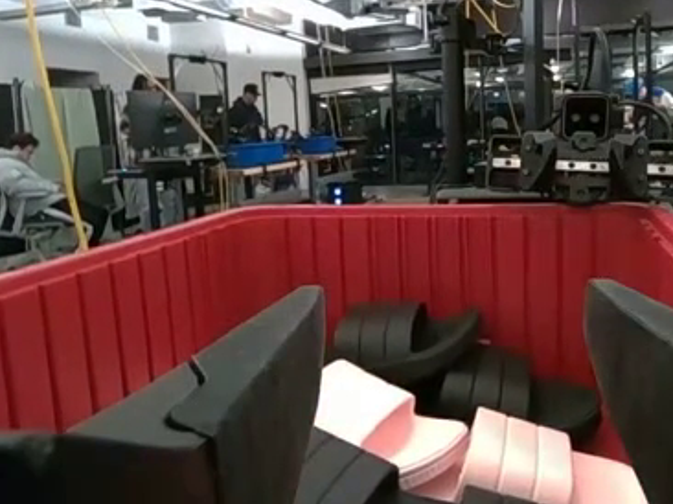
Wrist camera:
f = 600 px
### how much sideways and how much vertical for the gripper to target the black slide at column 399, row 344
0.7 centimeters left; 24.9 centimeters down

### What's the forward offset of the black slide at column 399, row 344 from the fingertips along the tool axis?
35.7 centimeters

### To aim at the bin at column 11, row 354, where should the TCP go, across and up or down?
24.1 centimeters left; 15.5 centimeters down

